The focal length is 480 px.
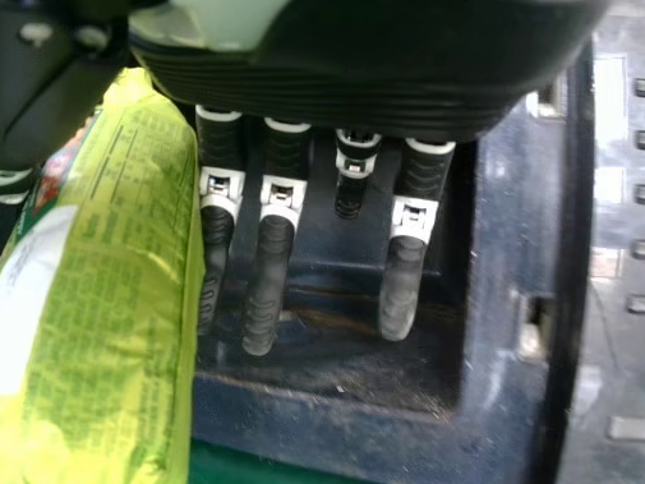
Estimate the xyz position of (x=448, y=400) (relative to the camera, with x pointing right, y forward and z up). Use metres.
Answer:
(0.052, 0.186, -0.065)

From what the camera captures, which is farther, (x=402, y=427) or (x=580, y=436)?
(x=402, y=427)

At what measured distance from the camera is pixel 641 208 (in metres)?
0.132

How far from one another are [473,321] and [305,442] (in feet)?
0.297

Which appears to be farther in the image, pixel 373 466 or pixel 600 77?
pixel 373 466

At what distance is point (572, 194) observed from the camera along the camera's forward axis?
0.153 metres

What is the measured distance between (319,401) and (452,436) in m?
0.058

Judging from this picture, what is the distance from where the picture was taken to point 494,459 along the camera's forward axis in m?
0.173

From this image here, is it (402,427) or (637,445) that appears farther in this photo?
(402,427)

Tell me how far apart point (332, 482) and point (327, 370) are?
0.056m

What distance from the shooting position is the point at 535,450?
0.165m

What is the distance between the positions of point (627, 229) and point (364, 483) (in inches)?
5.93

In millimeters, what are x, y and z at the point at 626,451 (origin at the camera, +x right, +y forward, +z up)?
(102, 132, -71)

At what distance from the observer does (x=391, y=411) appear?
0.619 ft

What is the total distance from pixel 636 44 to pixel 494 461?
0.541 ft

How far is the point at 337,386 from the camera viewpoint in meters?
0.213

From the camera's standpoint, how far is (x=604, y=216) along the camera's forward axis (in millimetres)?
137

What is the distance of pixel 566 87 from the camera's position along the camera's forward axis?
6.12 inches

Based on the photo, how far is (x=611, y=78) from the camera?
5.31 inches

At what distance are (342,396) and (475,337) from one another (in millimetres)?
64

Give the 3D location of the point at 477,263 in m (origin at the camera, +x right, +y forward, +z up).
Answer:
(0.058, 0.175, -0.008)
